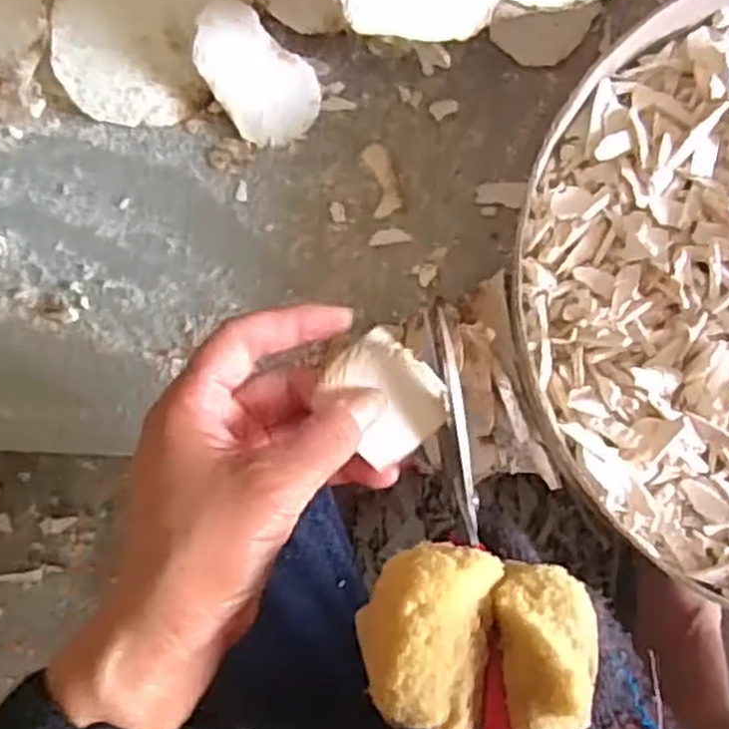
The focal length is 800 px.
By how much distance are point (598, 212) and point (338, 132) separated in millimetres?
139

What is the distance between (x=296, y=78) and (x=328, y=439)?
0.654 feet

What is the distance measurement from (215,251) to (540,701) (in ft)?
0.868

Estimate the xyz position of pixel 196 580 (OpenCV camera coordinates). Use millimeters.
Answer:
(-51, 71, 277)

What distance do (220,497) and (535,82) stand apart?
0.855ft

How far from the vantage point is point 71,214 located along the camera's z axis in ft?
1.409

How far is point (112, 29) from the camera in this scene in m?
0.425

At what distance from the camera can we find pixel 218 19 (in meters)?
0.401

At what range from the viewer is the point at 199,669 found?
0.285 m

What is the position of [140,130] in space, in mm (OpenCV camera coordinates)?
(-103, -115, 430)

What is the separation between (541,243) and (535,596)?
17.7 cm

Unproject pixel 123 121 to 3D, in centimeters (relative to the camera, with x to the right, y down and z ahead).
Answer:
(-11.1, -11.9, 43.1)

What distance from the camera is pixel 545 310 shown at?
1.188 ft

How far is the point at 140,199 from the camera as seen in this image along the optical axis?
42.8 centimetres

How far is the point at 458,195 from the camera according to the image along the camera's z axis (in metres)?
0.402

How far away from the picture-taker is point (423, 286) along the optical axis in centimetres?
39.7

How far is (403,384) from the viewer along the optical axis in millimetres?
323

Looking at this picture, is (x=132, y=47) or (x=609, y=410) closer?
(x=609, y=410)

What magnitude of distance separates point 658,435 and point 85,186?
301 mm
